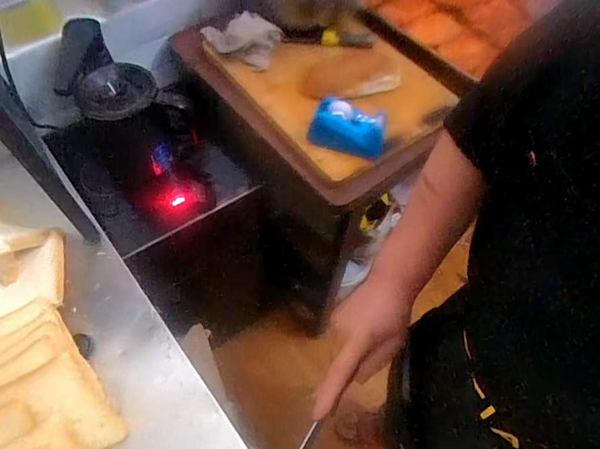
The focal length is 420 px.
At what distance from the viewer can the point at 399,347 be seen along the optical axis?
0.416 metres

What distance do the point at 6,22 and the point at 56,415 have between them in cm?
57.9

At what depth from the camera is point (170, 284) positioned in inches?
40.22

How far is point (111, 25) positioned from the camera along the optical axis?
0.732 meters

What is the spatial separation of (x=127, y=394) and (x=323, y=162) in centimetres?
39.8

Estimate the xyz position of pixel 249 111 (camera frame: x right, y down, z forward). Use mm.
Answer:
(-85, -189, 696)

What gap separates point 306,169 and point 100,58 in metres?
0.370

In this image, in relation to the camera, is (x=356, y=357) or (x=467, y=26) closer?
(x=356, y=357)

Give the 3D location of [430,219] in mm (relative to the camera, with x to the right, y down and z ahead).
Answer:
(132, -5, 420)

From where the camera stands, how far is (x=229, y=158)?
737 mm

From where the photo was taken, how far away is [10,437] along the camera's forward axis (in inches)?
15.28

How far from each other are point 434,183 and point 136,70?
0.471 meters

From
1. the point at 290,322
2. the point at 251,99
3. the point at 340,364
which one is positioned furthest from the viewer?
the point at 290,322

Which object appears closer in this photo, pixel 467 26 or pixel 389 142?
pixel 389 142

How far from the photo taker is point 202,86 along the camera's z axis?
27.70 inches

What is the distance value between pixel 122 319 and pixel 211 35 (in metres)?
0.502

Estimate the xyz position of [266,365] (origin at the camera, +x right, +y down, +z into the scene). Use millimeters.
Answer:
(-101, 427, 1259)

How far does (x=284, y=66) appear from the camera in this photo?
69.1 centimetres

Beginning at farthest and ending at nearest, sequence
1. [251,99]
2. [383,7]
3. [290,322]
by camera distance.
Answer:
[290,322], [383,7], [251,99]

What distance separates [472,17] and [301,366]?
1024 mm

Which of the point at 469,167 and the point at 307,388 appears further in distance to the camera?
the point at 307,388

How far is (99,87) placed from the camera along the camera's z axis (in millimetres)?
586

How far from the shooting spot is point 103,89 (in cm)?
59.0
